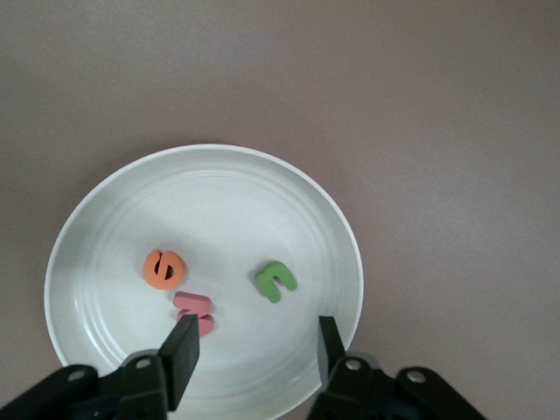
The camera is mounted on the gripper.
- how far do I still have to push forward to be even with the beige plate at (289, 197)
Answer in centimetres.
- 7.1 centimetres
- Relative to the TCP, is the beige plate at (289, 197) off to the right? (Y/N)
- Y
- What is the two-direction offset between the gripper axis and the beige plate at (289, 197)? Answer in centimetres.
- right by 1.6 centimetres / up by 6.1 centimetres
